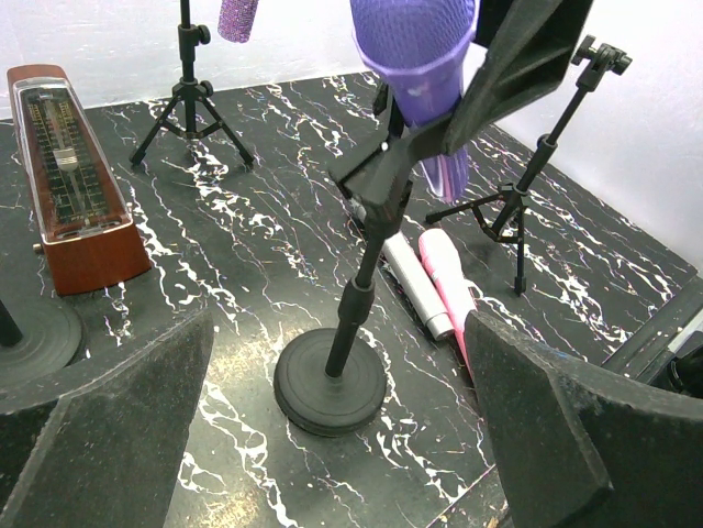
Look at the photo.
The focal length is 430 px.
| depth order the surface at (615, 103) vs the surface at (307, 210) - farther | the surface at (615, 103) |
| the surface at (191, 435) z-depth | 37 cm |
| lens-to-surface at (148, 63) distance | 66 cm |
